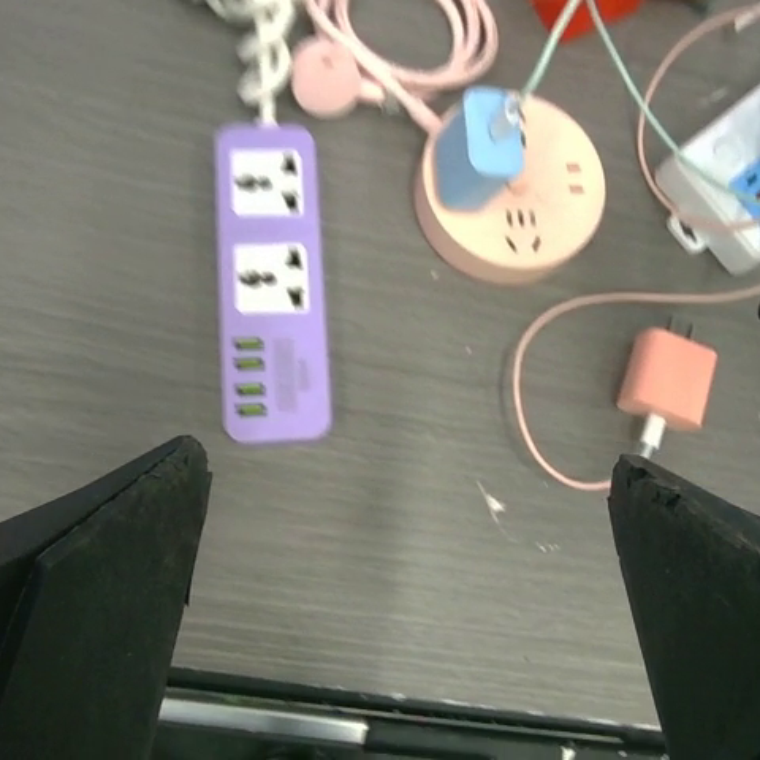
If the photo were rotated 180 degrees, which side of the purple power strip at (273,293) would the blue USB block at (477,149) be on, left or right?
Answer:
left
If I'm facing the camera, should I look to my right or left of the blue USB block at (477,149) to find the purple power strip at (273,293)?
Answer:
right
